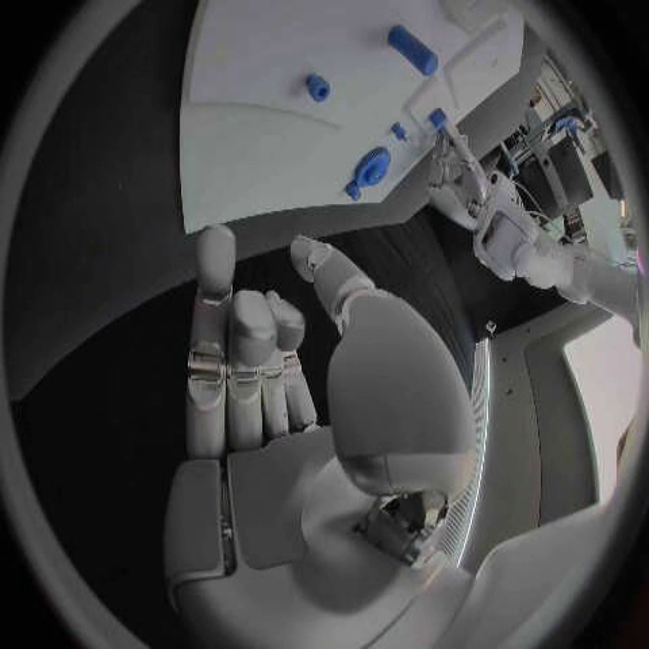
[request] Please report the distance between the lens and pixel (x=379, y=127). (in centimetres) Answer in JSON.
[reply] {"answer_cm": 16.4}
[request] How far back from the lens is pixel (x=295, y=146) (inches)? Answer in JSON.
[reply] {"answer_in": 5.8}
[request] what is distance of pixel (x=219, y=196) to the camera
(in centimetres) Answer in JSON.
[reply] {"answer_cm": 14.7}
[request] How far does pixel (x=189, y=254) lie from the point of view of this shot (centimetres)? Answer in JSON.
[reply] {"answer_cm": 19.5}
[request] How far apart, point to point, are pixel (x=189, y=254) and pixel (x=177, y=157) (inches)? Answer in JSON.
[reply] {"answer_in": 4.7}
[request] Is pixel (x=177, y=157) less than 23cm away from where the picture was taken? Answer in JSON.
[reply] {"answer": true}
